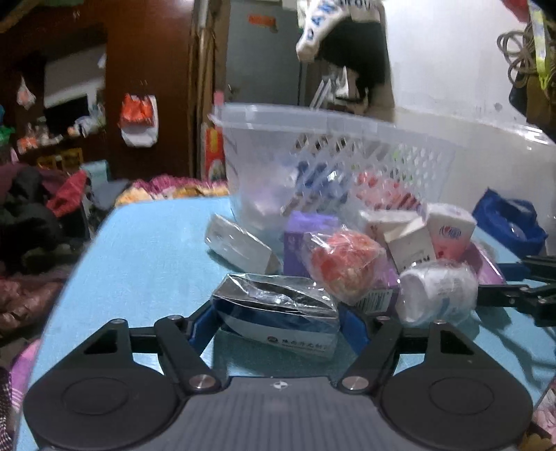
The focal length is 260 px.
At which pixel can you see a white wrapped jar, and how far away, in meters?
(438, 291), 0.151 meters

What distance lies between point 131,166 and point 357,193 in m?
2.371

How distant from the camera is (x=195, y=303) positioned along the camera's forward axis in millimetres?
183

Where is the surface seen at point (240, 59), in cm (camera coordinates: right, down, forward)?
(-38.0, -181.7, 202.6)

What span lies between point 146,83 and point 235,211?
7.367 feet

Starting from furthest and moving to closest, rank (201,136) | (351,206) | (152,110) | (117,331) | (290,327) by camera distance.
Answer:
(201,136) > (152,110) > (351,206) > (290,327) > (117,331)

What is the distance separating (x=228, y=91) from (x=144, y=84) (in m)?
0.835

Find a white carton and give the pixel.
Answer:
[240, 246]

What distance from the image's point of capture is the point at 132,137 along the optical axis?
1841mm

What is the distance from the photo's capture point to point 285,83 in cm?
229.2

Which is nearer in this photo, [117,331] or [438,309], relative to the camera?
[117,331]

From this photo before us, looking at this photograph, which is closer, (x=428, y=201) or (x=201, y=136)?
(x=428, y=201)

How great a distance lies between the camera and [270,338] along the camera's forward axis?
13.1cm

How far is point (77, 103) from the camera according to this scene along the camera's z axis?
170.8 cm

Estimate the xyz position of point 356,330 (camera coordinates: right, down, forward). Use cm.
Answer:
(3.3, 3.6, 10.5)

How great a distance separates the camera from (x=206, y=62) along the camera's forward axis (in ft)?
6.615

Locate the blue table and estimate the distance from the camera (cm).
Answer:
(146, 256), 22.6 cm

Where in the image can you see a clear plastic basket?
(333, 146)

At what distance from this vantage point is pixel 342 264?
0.139 meters

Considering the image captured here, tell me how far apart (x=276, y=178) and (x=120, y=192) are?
1.206 metres

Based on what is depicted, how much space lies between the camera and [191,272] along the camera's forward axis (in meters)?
0.214
